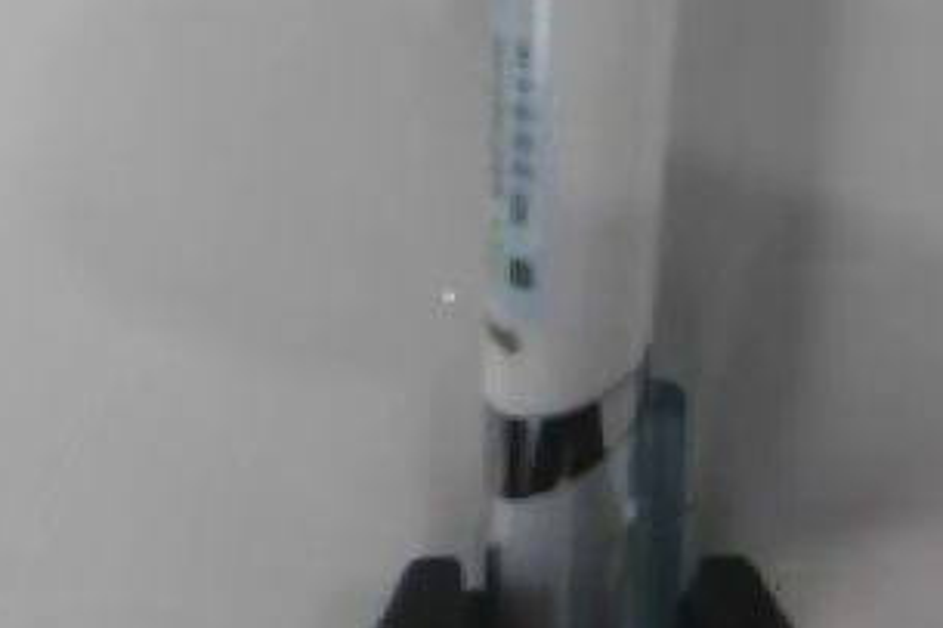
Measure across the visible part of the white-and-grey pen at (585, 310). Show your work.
Physical span ≈ 1.1 cm
Endpoints: (487, 308), (654, 313)
Apparent span = √((654 − 487)² + (313 − 308)²) = 167 px
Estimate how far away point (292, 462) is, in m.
0.12
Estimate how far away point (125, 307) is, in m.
0.12
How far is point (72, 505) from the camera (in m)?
0.12
